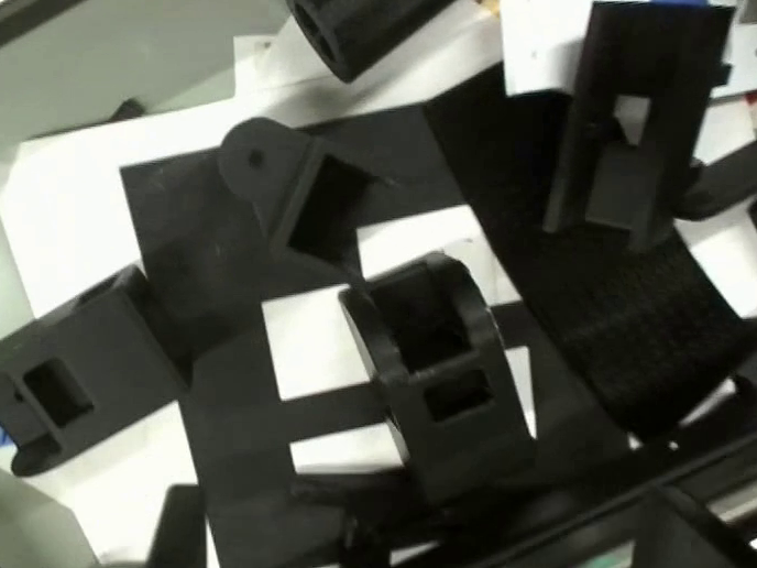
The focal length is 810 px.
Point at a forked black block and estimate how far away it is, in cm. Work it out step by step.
Position in the image: (113, 362)
Endpoints: (38, 319), (106, 438)
Apparent size = √((106 − 38)² + (438 − 319)²) = 137 px
Physical size ≈ 4.8 cm
Distance from the camera = focal length × physical size ÷ apparent size = 810 × 4.8 ÷ 137 = 28.4 cm
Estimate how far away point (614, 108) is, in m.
0.279
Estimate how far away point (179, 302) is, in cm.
31.6
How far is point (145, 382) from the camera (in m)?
0.280
